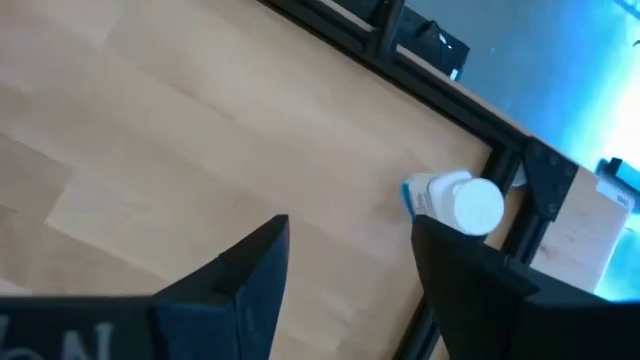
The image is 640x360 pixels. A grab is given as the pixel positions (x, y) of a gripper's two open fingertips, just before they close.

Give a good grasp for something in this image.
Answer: [[448, 242], [457, 155]]

